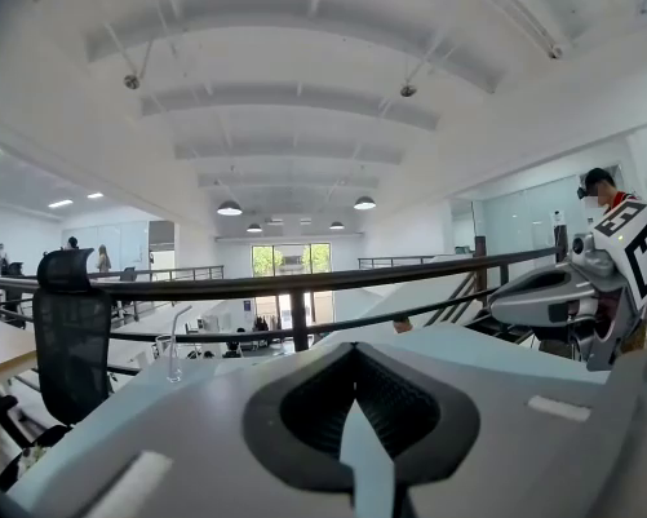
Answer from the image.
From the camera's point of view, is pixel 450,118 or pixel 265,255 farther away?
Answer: pixel 265,255
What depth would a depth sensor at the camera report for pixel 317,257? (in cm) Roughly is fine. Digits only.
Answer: 625
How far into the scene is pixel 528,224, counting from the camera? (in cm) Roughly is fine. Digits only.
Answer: 296
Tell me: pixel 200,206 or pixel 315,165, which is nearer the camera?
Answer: pixel 315,165
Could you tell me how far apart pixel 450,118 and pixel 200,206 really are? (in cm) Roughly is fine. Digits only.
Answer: 695
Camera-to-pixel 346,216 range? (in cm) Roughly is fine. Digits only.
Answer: 662
